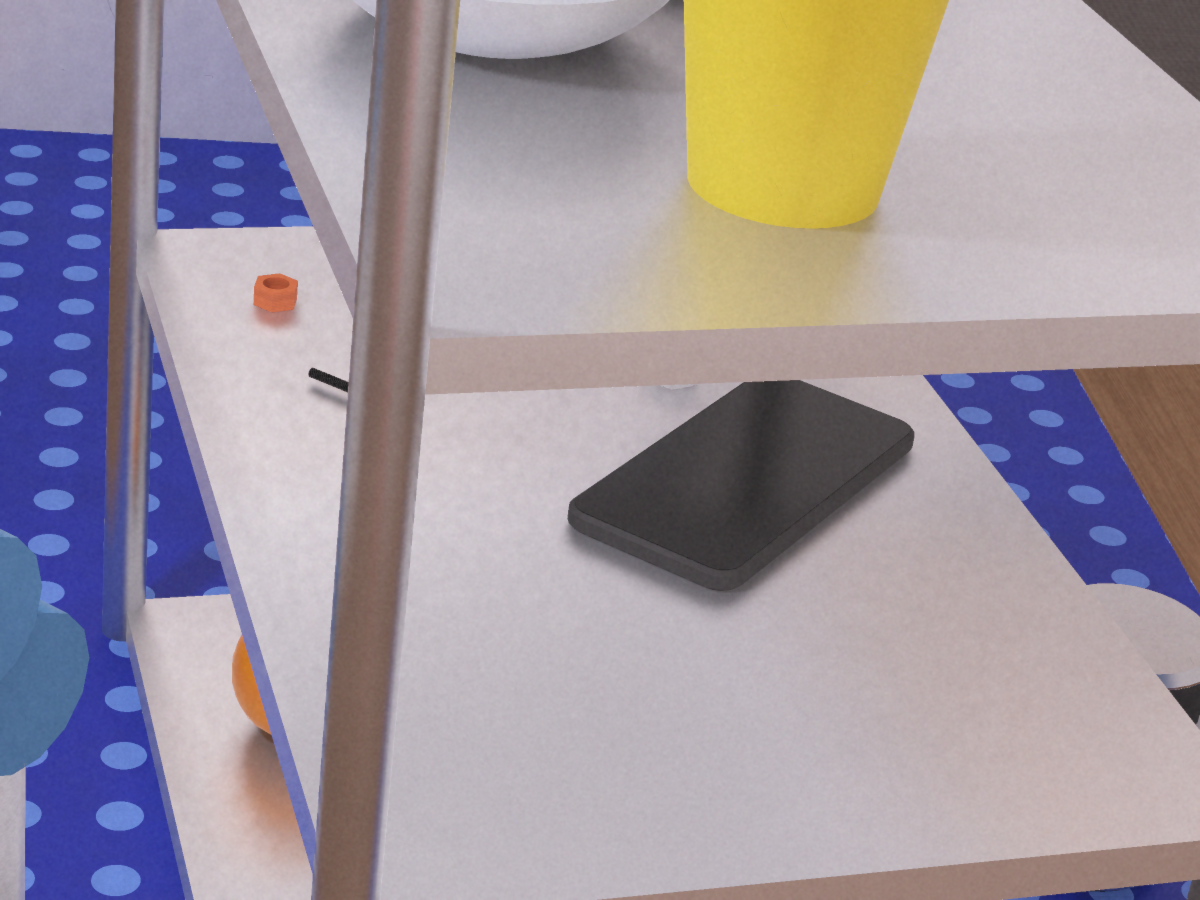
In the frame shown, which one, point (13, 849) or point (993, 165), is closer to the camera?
point (993, 165)

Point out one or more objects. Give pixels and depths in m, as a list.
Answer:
- nut (275,292): 1.046 m

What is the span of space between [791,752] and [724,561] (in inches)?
3.85

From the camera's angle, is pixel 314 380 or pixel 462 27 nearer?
pixel 462 27

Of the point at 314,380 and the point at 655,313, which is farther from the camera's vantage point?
the point at 314,380

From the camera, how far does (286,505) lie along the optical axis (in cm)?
92.5

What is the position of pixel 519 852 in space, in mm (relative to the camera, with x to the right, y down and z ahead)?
(-23, 117, 773)

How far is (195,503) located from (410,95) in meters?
0.716

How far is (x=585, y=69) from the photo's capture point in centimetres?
81.5

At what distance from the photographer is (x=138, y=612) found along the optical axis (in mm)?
1182

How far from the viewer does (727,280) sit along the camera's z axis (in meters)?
0.697

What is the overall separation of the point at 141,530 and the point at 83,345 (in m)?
0.284

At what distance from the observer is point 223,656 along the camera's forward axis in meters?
1.160

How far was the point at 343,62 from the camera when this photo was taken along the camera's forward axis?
798 millimetres

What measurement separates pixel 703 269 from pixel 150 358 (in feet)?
1.563

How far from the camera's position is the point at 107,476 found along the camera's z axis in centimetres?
115.1

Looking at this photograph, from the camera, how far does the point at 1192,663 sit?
1.065 meters

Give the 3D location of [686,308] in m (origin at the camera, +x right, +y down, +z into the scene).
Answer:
(0.022, -0.036, 0.680)
